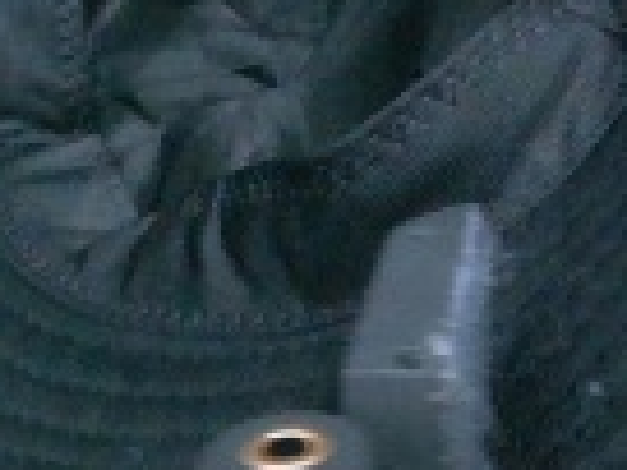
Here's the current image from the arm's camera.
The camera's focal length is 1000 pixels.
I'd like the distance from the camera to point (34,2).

25cm

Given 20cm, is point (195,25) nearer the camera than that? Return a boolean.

false

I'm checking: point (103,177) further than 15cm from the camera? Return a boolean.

true

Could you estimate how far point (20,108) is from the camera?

25cm

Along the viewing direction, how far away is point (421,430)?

8cm

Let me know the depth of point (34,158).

25cm

